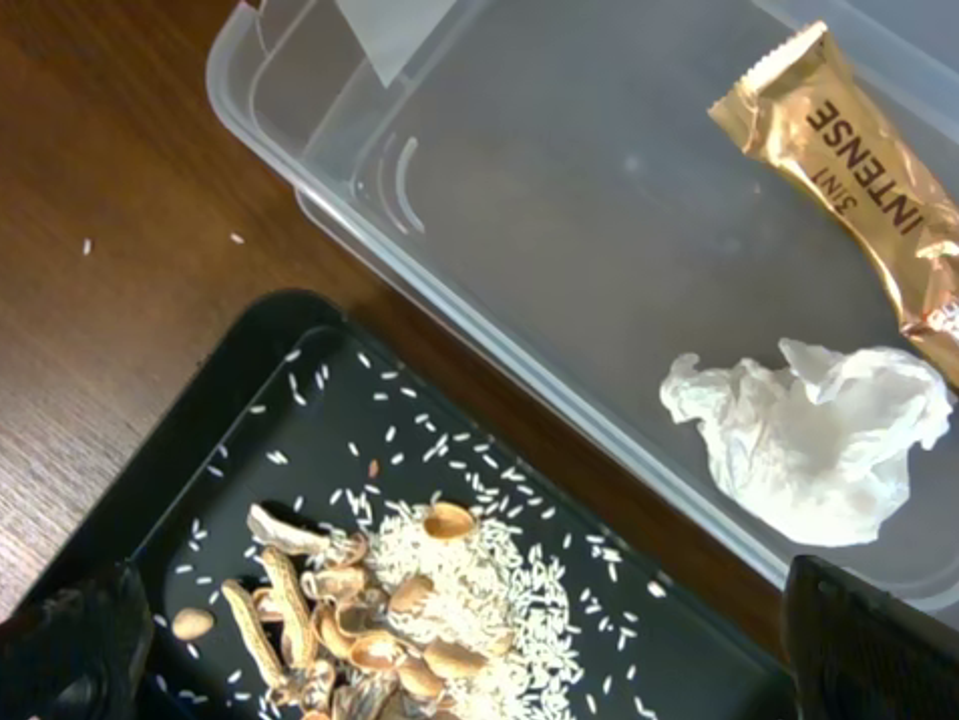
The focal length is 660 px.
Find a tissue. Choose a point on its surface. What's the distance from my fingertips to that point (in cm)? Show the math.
Where the fingertips would meet: pixel (462, 596), depth ≈ 9.5 cm
Tissue: pixel (811, 431), depth ≈ 20.4 cm
Forward = object depth − fingertip depth = 20.4 − 9.5 = 10.9 cm
Right of the fingertips ≈ 10.8 cm
Down from the fingertips ≈ -1.3 cm
Straight-line distance = √(forward² + right² + down²) = √(10.9² + 10.8² + (-1.3)²) = 15.4 cm
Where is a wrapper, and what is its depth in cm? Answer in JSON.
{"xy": [911, 242], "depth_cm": 22.5}
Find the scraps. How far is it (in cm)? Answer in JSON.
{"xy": [370, 606], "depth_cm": 26.2}
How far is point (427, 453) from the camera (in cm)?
26.9
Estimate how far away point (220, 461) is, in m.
0.277
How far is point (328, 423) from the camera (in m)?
0.274
